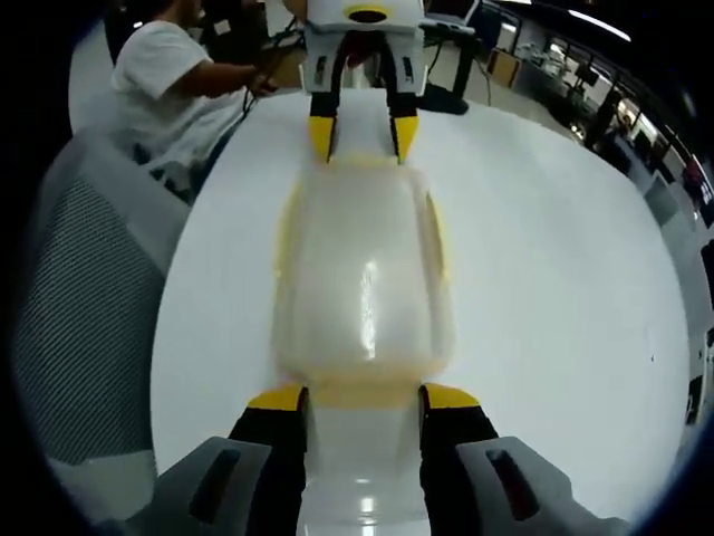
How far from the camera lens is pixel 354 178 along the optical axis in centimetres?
20.3

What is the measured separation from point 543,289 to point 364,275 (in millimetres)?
156

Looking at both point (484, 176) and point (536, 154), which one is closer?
point (484, 176)

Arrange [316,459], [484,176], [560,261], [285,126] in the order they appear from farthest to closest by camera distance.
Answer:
[285,126] → [484,176] → [560,261] → [316,459]

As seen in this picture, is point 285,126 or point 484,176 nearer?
point 484,176

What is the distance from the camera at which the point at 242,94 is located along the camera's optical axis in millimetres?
511

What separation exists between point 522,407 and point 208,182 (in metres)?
0.354

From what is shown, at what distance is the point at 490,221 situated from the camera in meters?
0.187

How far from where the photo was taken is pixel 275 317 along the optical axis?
0.147m

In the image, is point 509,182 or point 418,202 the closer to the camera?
point 418,202

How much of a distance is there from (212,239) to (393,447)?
0.206 metres

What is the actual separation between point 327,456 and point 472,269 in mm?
163

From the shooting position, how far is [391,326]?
0.478 feet

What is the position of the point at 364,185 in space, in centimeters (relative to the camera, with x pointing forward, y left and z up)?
(19.8, -0.4, 7.8)

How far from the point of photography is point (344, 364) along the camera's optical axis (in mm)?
135

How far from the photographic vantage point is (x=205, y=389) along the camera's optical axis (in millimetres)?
122

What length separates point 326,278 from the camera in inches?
6.25

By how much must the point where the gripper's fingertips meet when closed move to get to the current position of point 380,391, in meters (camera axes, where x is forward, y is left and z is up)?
(0.000, -0.001, -0.014)

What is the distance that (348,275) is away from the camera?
0.160m

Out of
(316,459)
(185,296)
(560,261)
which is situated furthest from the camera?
(560,261)

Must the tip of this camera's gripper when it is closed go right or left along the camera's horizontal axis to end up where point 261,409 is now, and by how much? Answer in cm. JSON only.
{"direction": "left", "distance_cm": 5.1}

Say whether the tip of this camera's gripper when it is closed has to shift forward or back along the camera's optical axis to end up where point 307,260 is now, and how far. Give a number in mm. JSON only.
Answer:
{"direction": "forward", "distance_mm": 37}

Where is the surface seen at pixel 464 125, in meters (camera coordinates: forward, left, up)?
(0.266, -0.151, 0.214)

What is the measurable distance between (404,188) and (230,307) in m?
0.173

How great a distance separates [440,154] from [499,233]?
112mm

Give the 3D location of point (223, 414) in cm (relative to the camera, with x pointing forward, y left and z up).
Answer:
(11.6, 8.9, -9.2)

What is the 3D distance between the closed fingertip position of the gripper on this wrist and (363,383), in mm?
13
